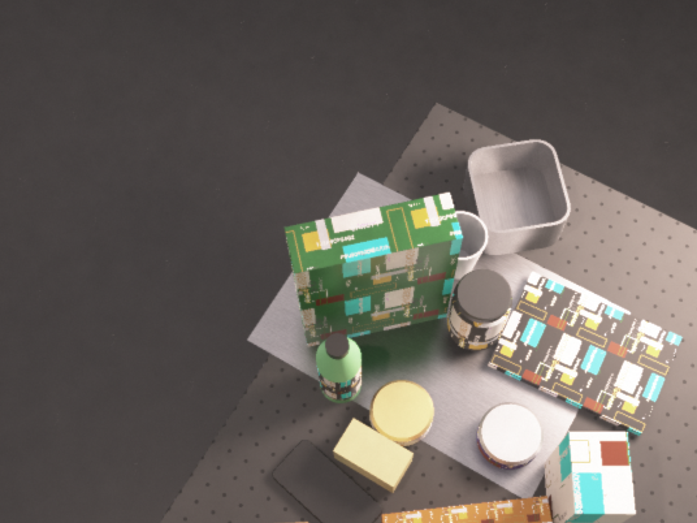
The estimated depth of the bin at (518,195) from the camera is 1.5 m.
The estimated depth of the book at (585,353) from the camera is 1.4 m.
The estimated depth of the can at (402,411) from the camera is 1.3 m.
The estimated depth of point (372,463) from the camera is 1.3 m.
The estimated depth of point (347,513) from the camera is 1.3 m.
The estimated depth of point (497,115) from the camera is 2.3 m.
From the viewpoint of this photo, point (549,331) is 1.4 m away.
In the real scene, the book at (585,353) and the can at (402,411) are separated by 0.3 m, point to point.
